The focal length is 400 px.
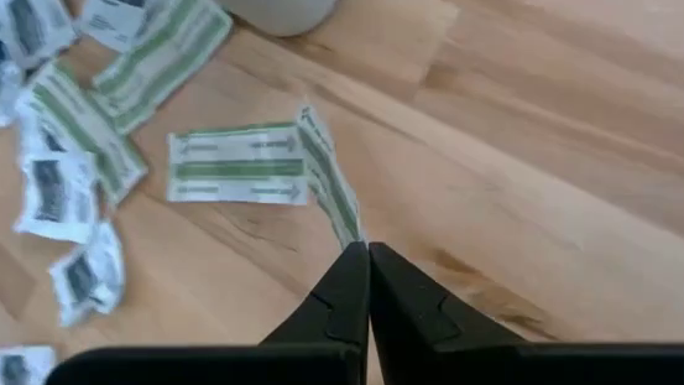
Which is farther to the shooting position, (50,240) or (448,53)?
(50,240)

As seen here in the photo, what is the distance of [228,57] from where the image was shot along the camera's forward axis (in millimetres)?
193

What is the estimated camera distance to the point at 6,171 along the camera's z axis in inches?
9.52

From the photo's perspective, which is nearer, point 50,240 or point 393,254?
point 393,254

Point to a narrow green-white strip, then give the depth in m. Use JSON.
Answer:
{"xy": [329, 178], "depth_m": 0.170}

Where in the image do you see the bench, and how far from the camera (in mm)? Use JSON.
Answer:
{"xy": [549, 126], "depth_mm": 147}

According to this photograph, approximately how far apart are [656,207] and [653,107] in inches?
1.34

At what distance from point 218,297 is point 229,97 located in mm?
96

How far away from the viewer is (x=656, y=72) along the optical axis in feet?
0.448

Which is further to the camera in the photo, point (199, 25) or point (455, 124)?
point (199, 25)

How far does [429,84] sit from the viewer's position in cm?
16.1

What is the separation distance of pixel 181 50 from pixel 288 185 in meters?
0.089

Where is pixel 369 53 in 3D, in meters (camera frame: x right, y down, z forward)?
(0.012, -0.059, 0.170)

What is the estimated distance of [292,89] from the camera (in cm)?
18.1

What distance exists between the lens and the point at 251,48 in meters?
0.189

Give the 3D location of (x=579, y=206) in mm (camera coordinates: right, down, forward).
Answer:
(84, 5, 142)

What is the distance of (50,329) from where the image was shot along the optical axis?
0.224 m

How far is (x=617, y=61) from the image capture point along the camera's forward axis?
14.0cm

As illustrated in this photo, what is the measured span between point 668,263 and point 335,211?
0.118 m
